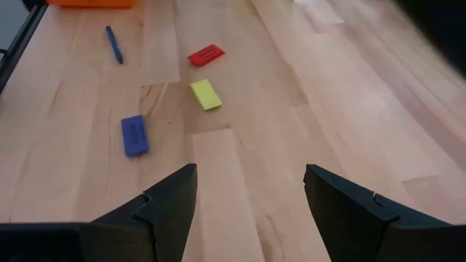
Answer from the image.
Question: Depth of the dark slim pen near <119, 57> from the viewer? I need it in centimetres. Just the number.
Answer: 29.8

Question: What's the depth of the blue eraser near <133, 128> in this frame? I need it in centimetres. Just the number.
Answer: 22.9

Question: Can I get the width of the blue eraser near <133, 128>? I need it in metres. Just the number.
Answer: 0.020

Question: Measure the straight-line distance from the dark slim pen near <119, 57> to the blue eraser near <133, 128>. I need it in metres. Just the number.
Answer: 0.124

